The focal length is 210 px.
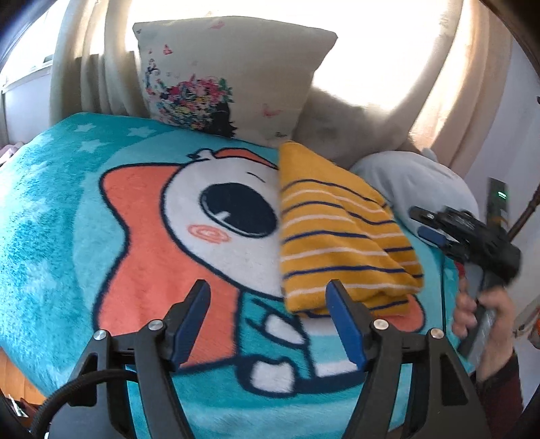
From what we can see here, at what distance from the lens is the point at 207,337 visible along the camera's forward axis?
0.15 metres

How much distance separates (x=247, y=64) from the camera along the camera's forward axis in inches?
10.07

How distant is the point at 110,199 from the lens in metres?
0.21

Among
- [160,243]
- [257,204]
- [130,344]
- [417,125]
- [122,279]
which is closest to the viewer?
[130,344]

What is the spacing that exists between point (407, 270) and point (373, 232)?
74 millimetres

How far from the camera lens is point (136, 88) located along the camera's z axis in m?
0.34

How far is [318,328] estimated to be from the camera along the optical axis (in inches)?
7.60

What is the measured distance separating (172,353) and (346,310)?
3.03 inches

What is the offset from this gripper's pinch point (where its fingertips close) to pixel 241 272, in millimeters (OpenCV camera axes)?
(-27, 12, 79)

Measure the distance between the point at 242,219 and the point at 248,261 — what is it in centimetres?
6.3

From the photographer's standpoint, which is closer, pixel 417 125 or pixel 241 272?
pixel 241 272

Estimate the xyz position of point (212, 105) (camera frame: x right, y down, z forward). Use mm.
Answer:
(-101, -220, 319)

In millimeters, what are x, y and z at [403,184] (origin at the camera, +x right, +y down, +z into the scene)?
(305, -95, 390)

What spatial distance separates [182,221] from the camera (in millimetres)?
227

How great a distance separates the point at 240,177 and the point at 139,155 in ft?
0.58

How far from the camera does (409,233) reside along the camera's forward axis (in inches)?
15.70

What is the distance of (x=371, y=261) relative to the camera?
217 millimetres

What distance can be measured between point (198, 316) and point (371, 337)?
84 millimetres

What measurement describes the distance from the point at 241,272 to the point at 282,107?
30.7 cm

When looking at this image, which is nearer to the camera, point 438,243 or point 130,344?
point 130,344

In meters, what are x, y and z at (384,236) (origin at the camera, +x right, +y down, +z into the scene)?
(0.154, 0.012, 0.245)

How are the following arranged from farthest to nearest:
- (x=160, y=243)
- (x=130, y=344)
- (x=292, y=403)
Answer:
(x=160, y=243), (x=292, y=403), (x=130, y=344)

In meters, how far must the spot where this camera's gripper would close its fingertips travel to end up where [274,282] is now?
0.09

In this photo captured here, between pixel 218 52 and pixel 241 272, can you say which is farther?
pixel 218 52

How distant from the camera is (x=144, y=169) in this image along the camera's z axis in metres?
0.26

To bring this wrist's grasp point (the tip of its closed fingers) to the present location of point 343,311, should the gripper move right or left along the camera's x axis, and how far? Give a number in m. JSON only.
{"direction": "right", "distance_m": 0.035}

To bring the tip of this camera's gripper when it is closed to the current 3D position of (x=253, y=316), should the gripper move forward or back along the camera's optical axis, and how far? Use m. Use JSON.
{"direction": "forward", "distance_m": 0.051}
